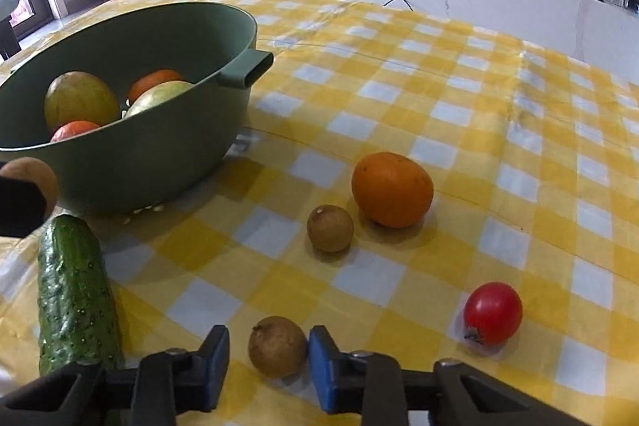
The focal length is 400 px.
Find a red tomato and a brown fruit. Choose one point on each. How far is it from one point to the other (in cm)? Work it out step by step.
Red tomato: pixel (492, 310), depth ~ 15.5 cm
Brown fruit: pixel (277, 342), depth ~ 15.8 cm
Offset across the image ~ 9.4 cm
Depth offset = 15.8 - 15.5 = 0.3 cm
Total distance = sqrt(offset across the image**2 + depth offset**2) = sqrt(9.4**2 + 0.3**2) = 9.4 cm
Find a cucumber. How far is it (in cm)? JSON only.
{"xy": [77, 315], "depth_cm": 16.1}
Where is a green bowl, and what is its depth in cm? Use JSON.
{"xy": [140, 160], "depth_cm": 19.0}
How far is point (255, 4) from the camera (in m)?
0.479
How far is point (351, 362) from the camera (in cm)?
10.5
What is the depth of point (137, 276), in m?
0.212
